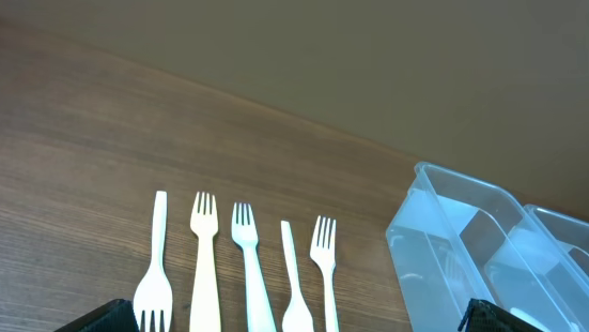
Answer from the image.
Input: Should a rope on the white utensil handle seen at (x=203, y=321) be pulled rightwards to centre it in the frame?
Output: yes
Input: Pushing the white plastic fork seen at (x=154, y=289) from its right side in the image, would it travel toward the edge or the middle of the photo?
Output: the edge
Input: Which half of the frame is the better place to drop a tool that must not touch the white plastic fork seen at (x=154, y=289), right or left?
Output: right
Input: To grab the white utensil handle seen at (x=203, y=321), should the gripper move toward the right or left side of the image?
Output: left
